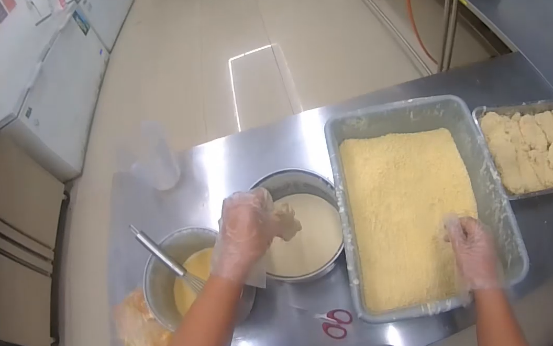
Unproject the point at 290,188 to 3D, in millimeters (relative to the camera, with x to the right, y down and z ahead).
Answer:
(32, 38, 760)

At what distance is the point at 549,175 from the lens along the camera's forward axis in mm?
618

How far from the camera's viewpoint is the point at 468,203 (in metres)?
0.64

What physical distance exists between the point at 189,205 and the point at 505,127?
0.97 metres

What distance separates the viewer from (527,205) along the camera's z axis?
609 mm

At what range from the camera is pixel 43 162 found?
2106 millimetres

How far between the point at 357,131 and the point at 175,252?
509 millimetres

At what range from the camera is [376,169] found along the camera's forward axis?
0.72 metres

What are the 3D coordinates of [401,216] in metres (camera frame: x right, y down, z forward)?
(0.274, 0.100, 0.676)

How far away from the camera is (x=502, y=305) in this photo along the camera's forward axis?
384 millimetres

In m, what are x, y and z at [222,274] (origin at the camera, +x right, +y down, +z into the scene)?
(-0.081, 0.152, 0.459)

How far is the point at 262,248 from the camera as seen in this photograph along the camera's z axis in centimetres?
49.9

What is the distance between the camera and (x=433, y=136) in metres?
0.73

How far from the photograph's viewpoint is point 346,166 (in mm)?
741

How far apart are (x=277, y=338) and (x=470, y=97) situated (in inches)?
33.54
